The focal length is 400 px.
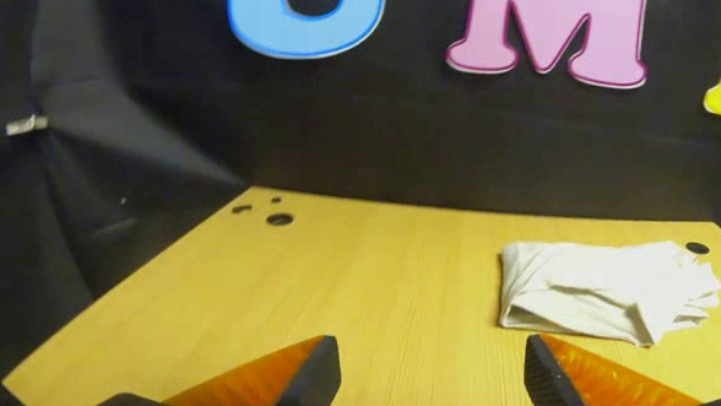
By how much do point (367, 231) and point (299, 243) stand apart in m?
0.12

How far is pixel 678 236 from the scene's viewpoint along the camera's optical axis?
616mm

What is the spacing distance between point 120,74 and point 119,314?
55.4 cm

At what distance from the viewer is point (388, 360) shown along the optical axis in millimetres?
432

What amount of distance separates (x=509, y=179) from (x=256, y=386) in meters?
0.64

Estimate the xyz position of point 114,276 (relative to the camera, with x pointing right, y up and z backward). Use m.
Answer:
(-0.591, -0.208, -0.787)

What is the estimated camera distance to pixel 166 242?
85.3 centimetres

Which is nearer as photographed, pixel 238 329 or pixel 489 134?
pixel 238 329

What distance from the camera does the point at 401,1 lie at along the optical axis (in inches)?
20.80

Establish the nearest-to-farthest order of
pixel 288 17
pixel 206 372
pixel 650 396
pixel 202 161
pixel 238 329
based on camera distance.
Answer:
pixel 650 396, pixel 206 372, pixel 238 329, pixel 288 17, pixel 202 161

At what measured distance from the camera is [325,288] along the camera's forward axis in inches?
22.16

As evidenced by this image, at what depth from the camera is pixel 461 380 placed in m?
0.40

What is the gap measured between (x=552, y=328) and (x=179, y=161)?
79.3 cm

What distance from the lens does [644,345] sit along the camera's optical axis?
1.280 feet

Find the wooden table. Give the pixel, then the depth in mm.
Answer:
[389, 294], 547 mm

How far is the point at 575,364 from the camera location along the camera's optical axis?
0.11 meters

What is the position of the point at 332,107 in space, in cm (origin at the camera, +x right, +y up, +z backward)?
(-5.1, 18.4, -65.6)

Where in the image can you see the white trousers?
[607,290]

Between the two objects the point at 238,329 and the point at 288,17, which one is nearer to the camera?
the point at 238,329
